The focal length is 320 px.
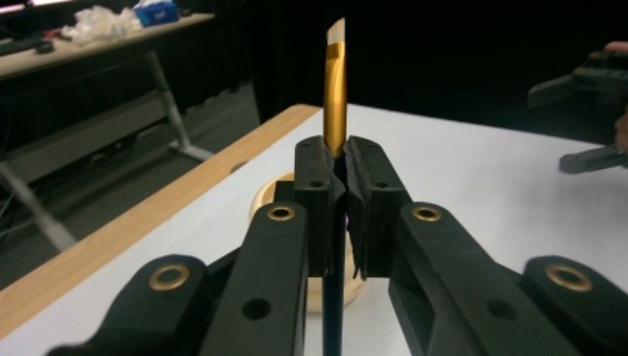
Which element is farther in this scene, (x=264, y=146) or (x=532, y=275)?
(x=264, y=146)

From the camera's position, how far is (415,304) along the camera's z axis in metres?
0.074

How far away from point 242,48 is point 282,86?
1542mm

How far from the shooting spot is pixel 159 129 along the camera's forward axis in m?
2.320

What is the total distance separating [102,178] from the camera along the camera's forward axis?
183.0cm

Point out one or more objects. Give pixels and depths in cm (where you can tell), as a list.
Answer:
- holder (268, 195)
- cluttered side table (108, 46): 101.2 cm

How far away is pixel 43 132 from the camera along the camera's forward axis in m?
1.432

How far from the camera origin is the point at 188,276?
0.193ft

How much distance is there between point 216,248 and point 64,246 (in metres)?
1.417

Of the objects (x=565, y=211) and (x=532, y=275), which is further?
(x=565, y=211)

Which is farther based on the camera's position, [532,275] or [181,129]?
[181,129]

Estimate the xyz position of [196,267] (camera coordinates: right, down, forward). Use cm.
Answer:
(-2.2, 1.7, 6.1)

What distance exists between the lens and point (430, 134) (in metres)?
0.530

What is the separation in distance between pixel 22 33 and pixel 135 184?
79.9 centimetres

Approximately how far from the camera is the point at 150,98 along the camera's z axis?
174.6 centimetres

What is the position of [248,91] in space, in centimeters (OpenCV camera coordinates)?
(-57.2, -75.4, 278.6)

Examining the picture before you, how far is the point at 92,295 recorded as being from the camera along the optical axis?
0.328 m

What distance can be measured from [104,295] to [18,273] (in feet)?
4.732
